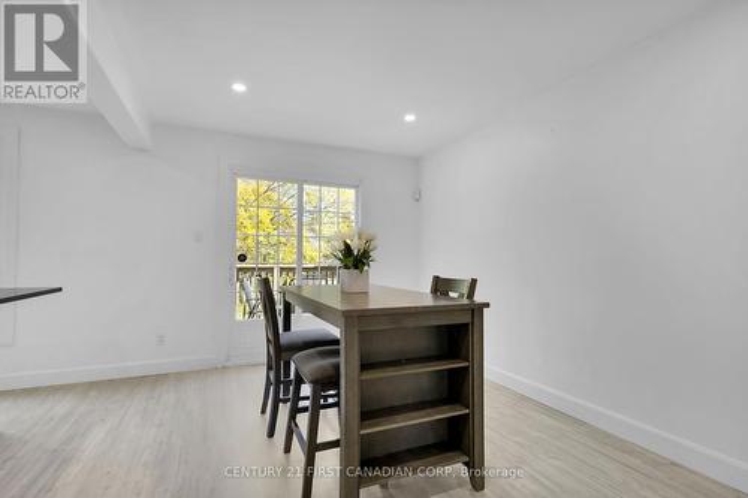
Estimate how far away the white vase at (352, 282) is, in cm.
238.1
